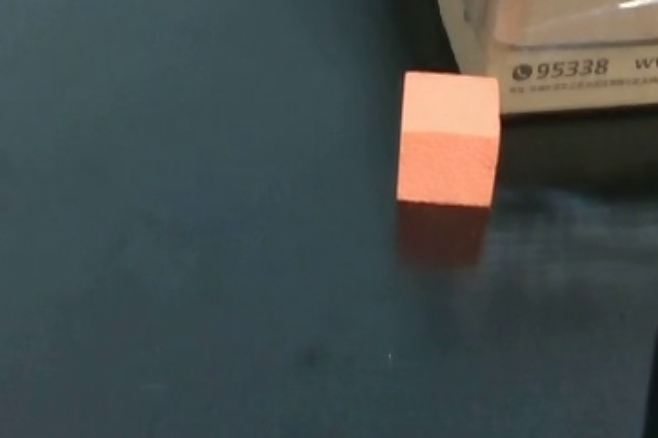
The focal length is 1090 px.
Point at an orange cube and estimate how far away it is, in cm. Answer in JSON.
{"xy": [448, 164], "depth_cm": 41.8}
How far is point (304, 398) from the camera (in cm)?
36.0
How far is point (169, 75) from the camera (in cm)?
49.5
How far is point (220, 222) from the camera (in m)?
0.42
